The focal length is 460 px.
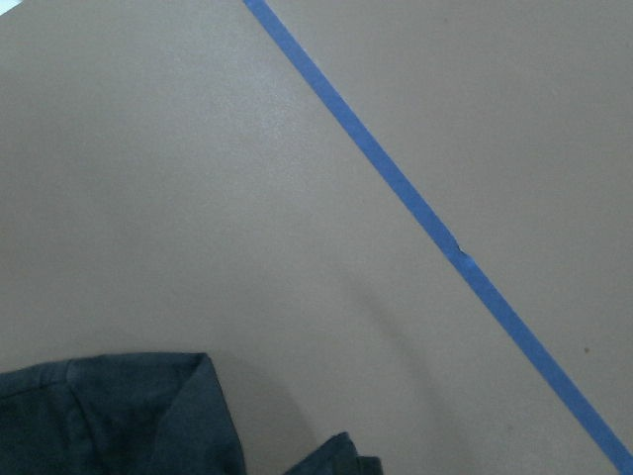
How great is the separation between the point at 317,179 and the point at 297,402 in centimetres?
11.6

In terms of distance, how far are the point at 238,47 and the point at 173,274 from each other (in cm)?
13.5

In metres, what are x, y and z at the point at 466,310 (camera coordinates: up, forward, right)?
(-0.038, 0.234, 0.076)

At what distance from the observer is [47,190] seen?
249mm

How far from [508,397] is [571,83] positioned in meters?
0.17

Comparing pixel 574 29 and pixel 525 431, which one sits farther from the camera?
pixel 574 29

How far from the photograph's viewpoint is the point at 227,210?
24.6cm

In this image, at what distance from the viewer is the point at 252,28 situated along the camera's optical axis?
26.6 cm

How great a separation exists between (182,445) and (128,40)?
223 mm

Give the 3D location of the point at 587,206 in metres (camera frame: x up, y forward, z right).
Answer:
(0.016, 0.243, 0.143)

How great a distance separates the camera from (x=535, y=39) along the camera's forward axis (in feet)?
0.86

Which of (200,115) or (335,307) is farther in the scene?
(200,115)

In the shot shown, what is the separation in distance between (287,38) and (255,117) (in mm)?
52

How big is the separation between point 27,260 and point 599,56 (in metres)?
0.34

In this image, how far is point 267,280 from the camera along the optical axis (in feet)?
0.78

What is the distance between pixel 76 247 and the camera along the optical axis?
0.795 ft

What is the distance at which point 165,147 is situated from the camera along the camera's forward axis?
25.3 centimetres

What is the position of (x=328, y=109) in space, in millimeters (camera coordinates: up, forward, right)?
(71, 257, 6)

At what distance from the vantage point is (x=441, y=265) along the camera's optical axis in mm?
239

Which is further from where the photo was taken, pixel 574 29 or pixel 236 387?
pixel 574 29

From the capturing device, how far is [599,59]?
259 millimetres
